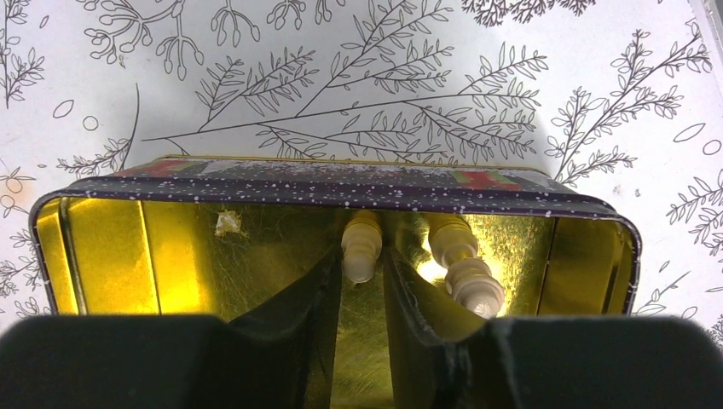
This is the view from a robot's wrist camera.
**Question:** How deep is the tin seen at (187, 234) relative to the fingertips, in the gripper's pointing direction? Tell me briefly.
**Answer:** 10 mm from the fingertips.

**Question:** Do I correct left or right to get aligned with the tin seen at (187, 234)? Tell me briefly.
**Answer:** Easy: left.

